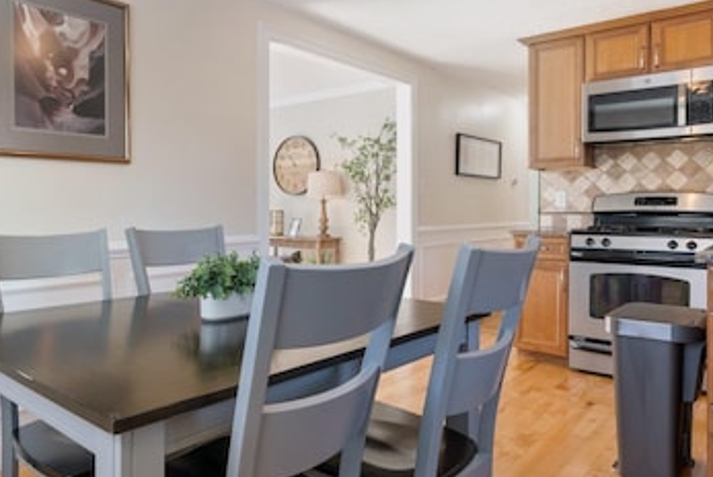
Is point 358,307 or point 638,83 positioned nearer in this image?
point 358,307

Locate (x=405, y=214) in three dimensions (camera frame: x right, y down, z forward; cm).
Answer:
(38, -21, 484)

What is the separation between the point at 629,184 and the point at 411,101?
1.71 metres

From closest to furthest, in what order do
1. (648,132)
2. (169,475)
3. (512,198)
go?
(169,475) → (648,132) → (512,198)

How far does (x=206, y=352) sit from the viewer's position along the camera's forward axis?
116 centimetres

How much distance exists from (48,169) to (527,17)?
307 centimetres

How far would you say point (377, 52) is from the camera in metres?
4.27

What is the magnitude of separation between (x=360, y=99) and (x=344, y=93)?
0.63ft

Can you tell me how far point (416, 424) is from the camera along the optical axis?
5.20ft

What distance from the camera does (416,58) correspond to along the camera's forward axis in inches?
185

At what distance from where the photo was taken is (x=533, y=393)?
334cm

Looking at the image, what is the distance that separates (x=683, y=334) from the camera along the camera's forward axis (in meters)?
2.32

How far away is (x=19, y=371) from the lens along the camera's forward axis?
0.97 m

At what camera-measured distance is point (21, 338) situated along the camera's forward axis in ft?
3.97

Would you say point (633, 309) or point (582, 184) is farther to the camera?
point (582, 184)

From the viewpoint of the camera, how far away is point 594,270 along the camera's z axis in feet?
12.0

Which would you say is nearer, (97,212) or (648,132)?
(97,212)

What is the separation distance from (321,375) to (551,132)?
341 centimetres

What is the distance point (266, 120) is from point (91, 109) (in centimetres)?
113

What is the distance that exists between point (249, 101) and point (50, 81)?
1189 millimetres

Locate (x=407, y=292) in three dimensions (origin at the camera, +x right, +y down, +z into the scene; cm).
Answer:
(40, 46, 493)

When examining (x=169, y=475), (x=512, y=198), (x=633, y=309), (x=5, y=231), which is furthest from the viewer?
(x=512, y=198)

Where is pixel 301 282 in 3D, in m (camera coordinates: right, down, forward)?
(-0.09, 0.07, 0.86)
